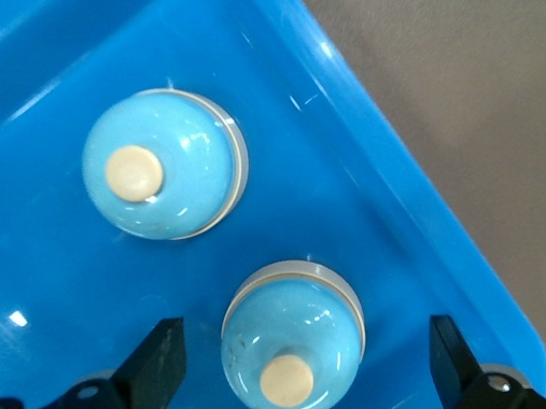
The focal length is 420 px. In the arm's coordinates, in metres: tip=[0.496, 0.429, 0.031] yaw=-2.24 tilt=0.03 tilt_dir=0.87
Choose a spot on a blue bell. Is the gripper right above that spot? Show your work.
Blue bell: at (294, 354)
Where the gripper would land: (306, 324)
Offset right in the picture: about -0.004 m
Offset up in the picture: about -0.010 m
Picture right, in the arm's axes = (cos(yaw), sin(yaw)) = (cos(-2.24), sin(-2.24)) = (-0.620, -0.784)
Picture up, in the arm's axes = (-sin(yaw), cos(yaw)) = (0.784, -0.620)
Move = offset right * picture right + offset up * picture up = -0.004 * (-0.620, -0.784) + (-0.010) * (0.784, -0.620) = (-0.005, 0.009) m
Target = tip + move = (0.496, 0.429) + (-0.005, 0.009) = (0.491, 0.438) m
Length of the move = sqrt((-0.005)^2 + 0.009^2) = 0.010 m
Lined up (within 0.02 m)? 0.010 < 0.02, so yes
